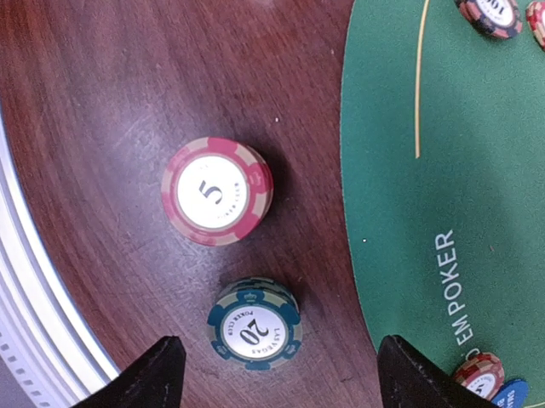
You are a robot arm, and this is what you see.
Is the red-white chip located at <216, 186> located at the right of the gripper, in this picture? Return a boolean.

False

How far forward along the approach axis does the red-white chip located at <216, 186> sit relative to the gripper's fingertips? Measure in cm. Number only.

3.2

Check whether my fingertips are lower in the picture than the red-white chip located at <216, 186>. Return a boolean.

True

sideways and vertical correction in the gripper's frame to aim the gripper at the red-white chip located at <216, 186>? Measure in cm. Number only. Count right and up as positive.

[-2.3, 5.1]

